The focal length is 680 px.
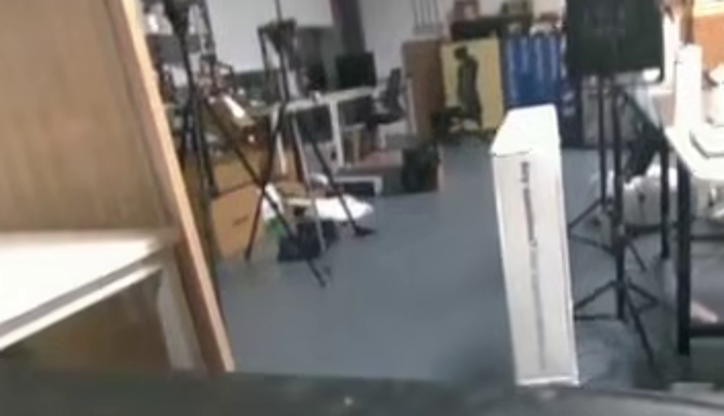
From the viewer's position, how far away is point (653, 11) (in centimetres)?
189.9

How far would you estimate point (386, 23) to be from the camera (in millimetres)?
6422

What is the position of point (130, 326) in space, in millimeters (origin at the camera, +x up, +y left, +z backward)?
(-245, 470, -1417)

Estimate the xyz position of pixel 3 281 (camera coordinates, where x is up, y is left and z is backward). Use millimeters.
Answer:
(-127, 595, -1185)

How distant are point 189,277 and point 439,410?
36.21 inches

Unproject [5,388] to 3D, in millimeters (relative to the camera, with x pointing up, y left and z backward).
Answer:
(-182, 355, -698)

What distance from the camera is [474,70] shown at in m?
6.013

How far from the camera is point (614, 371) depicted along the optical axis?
2.035 meters

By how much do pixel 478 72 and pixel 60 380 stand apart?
564.3 centimetres

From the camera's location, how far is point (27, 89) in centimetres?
165.7

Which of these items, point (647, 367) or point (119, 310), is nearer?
point (119, 310)

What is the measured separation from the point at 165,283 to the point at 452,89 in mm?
4988

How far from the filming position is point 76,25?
5.229 ft

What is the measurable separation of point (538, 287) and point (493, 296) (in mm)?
1813

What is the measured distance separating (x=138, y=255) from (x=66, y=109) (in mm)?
536

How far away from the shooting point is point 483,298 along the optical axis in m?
2.960

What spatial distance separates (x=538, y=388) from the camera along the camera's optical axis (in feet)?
1.683

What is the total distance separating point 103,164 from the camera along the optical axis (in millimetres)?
1657

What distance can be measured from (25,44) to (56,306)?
779mm

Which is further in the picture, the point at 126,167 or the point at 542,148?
the point at 126,167
